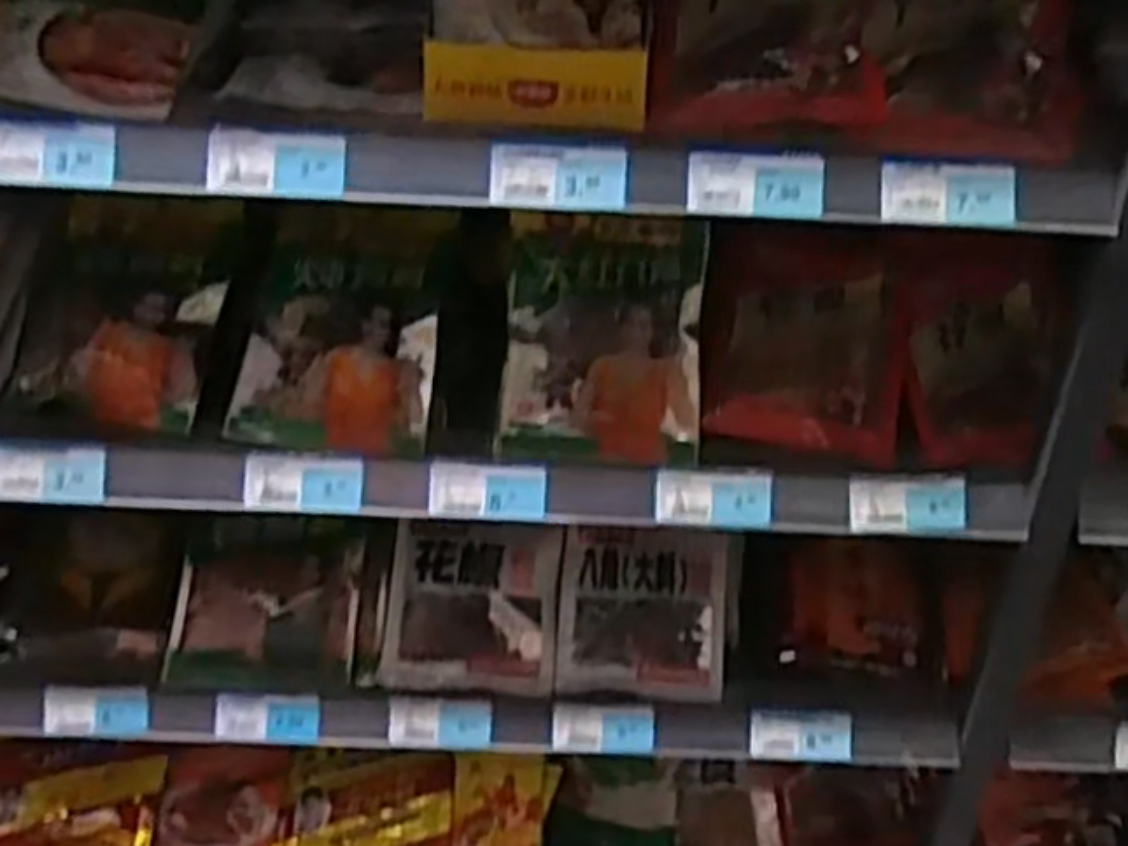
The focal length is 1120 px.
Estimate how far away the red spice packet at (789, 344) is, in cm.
81.7
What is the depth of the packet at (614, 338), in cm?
76.0
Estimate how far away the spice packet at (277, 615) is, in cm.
87.2
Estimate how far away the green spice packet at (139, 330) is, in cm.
79.1
